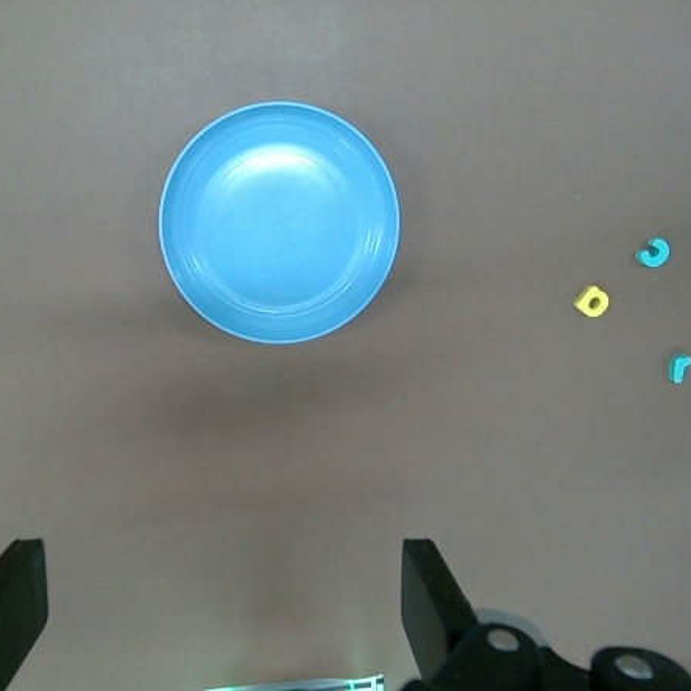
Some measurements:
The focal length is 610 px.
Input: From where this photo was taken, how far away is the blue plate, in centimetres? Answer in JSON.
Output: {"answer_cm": 51.2}
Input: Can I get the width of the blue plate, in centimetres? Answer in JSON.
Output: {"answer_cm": 19.7}
